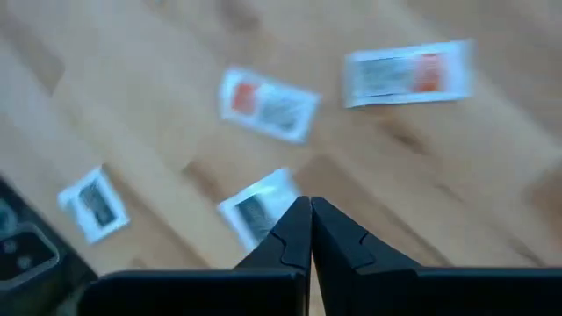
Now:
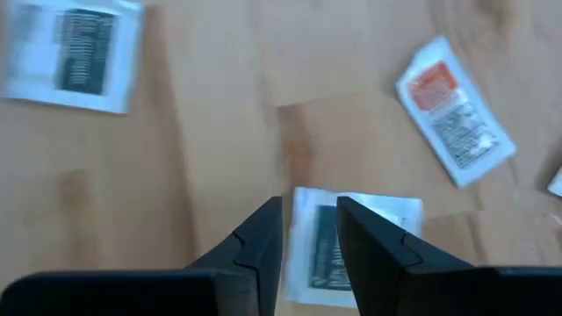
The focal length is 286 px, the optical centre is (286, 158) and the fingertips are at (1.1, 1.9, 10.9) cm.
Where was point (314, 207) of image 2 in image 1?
[235, 207]
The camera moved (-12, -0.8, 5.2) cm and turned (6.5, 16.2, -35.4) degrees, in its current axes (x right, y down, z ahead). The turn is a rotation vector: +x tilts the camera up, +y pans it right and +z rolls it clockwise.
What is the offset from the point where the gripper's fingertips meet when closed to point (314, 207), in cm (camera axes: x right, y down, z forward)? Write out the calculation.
Same point in image 1: (235, 207)
Lens distortion: small
Without the rotation = (235, 207) rotated by (-6.5, -16.2, 35.4) degrees = (115, 176)
Shift in x = 115 - 314 = -199 px
Pixels from centre = 115 - 286 = -171 px
Depth = (focal length · move right - pixels from centre · move ahead) / shift = (286 · (-12) - (-171) · 5.2) / (-199) = (-3432 - (-889.2)) / (-199) = -2542.8 / (-199) = 12.8 cm
Right of the camera = (x - centre x) · depth / focal length = (314 - 286) · 12.8 / 286 = 1.3 cm
Down from the camera = (y - centre y) · depth / focal length = (207 - 158) · 12.8 / 286 = 2.2 cm
From the fingertips = (right, down, depth) - fingertips = (1.3, 2.2, 12.8) - (1.1, 1.9, 10.9) = (0.2, 0.3, 1.9) cm
Would closing now pinch that exact spot? no
